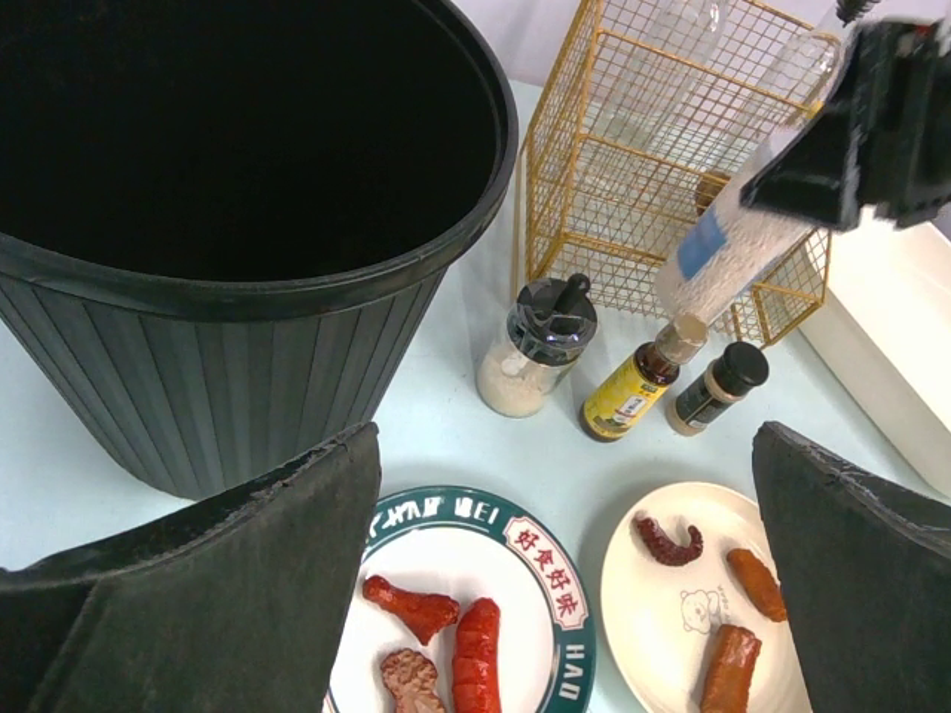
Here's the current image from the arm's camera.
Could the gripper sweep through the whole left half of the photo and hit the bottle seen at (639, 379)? No
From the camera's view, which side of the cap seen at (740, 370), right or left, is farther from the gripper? Right
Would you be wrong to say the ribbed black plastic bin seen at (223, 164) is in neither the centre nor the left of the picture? Yes
